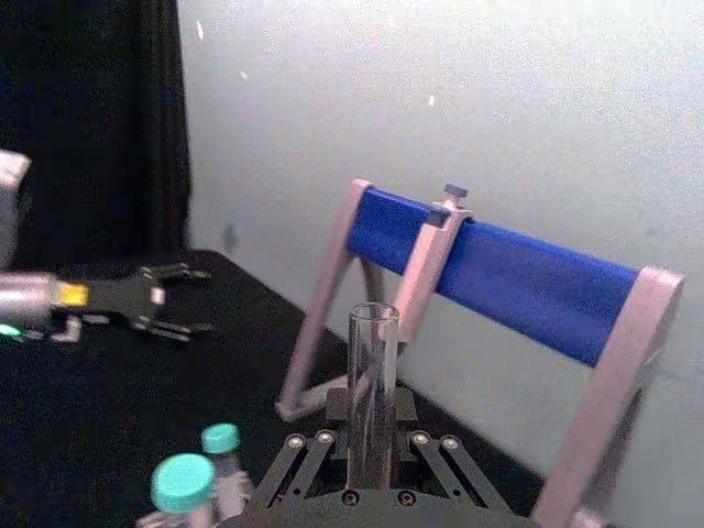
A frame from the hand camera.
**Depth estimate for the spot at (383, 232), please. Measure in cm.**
42.0 cm.

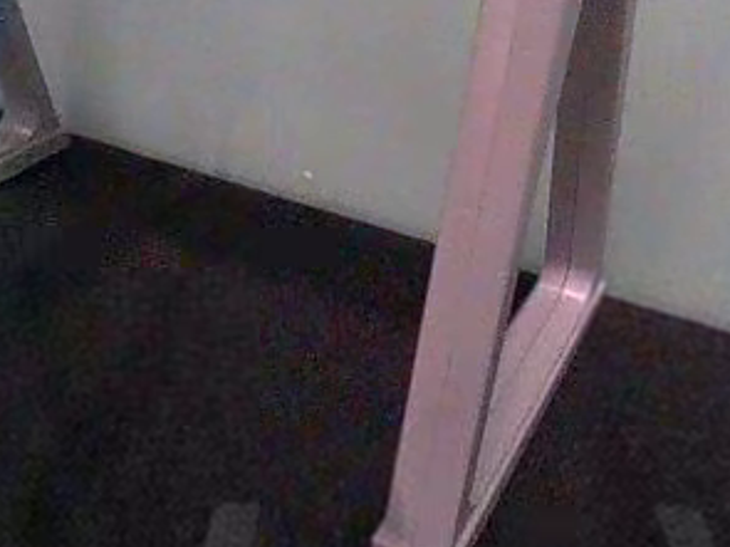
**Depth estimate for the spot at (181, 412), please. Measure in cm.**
34.5 cm.

